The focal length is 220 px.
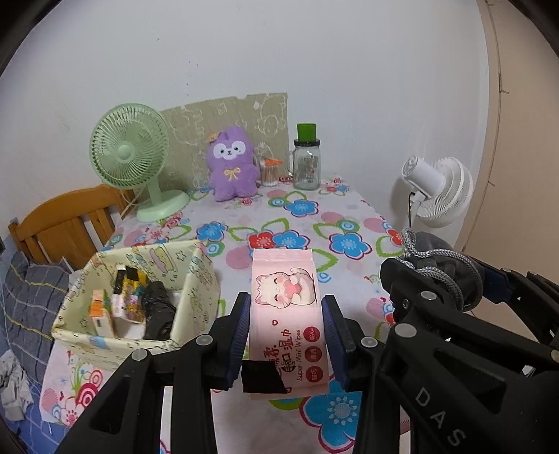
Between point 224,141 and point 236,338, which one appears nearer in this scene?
point 236,338

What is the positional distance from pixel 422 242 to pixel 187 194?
684 mm

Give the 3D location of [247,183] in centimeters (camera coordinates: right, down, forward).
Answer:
(-8.5, -11.9, 58.8)

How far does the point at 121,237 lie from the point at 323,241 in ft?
1.661

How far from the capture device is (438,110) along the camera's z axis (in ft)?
2.187

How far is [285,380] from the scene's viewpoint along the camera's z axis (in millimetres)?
87

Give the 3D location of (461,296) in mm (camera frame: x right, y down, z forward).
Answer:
(94, 34, 81)

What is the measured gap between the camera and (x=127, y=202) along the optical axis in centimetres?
63.1

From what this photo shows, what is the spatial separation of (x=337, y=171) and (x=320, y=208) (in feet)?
1.001

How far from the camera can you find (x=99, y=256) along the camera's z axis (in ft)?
0.844

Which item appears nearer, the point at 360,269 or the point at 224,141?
the point at 360,269

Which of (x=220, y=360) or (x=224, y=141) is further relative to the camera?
(x=224, y=141)

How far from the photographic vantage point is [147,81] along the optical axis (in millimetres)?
483

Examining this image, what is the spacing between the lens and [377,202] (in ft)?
2.827

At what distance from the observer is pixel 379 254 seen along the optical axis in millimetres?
370

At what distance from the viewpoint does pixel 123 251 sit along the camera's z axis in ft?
0.859

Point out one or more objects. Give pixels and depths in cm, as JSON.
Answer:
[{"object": "jar", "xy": [306, 164], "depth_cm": 58.2}, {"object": "pink wipes pack", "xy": [286, 307], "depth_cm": 11.4}, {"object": "green fan", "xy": [131, 153], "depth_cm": 39.6}, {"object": "table", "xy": [282, 221], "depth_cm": 48.2}]

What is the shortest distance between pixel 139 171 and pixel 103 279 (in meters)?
0.279
